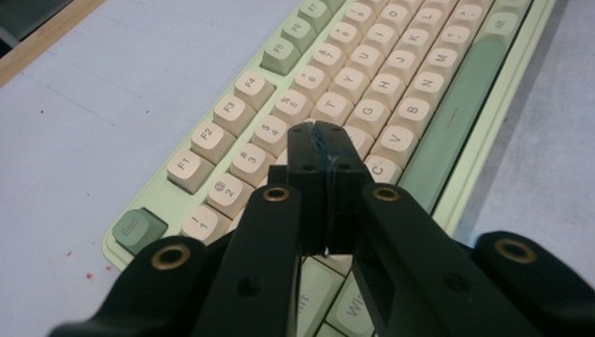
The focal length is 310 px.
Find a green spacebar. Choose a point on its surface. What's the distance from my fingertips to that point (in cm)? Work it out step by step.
Where the fingertips would meet: at (311, 155), depth: about 10.8 cm
Green spacebar: at (423, 181), depth: about 13.3 cm
Forward = object depth - fingertip depth = 13.3 - 10.8 = 2.5 cm
Right of the fingertips: about 5.0 cm
Down from the fingertips: about 1.0 cm
Distance = sqrt(forward^2 + right^2 + down^2) = sqrt(2.5^2 + 5.0^2 + 1.0^2) = 5.7 cm
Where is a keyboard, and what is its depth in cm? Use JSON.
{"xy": [399, 69], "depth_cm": 16.2}
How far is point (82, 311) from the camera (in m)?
0.165
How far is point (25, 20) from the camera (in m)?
1.254
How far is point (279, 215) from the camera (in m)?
0.068
